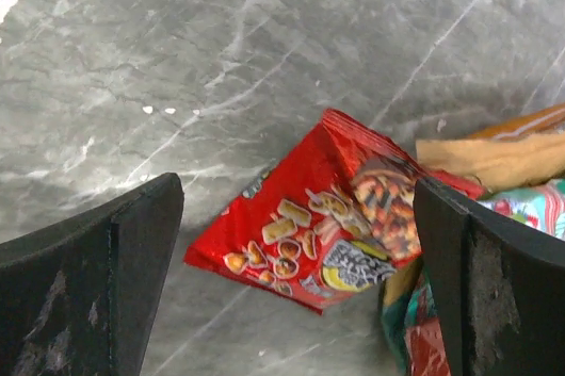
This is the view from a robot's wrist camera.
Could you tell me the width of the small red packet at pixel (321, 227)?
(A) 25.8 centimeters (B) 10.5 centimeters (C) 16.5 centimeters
B
